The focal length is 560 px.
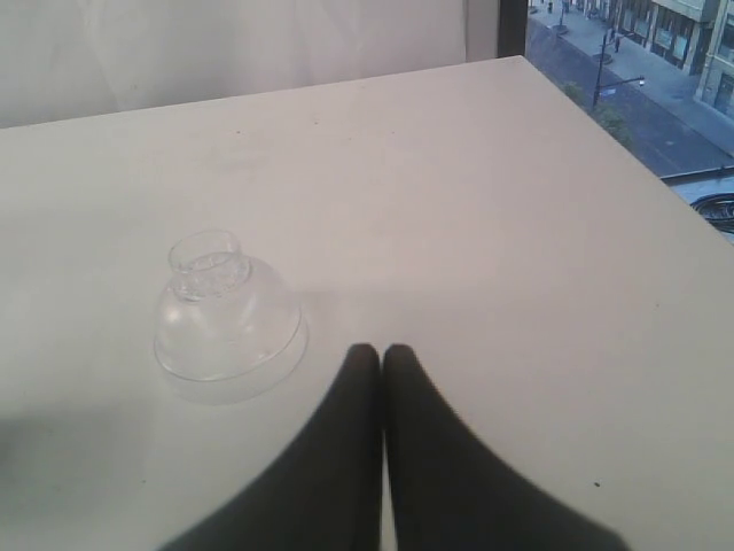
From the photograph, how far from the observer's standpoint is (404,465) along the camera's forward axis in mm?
77

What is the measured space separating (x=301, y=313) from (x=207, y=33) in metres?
0.48

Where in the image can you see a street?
(626,109)

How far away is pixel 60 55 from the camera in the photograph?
701 mm

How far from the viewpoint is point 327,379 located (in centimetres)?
33.0

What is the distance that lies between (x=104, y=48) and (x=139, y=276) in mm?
412

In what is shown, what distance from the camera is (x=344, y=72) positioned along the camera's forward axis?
0.76 m

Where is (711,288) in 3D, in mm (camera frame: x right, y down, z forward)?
(222, 25, 366)

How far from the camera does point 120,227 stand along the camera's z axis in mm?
487

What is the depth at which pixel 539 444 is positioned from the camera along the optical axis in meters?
0.28

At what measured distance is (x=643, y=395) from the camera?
304 millimetres

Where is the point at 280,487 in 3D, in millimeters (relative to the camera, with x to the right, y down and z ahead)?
(-10, 29, 70)

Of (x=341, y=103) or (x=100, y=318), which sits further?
(x=341, y=103)

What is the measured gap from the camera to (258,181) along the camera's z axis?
53.5cm

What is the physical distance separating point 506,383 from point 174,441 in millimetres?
183

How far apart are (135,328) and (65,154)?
0.34 meters

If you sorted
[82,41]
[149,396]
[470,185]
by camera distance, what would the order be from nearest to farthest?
[149,396], [470,185], [82,41]
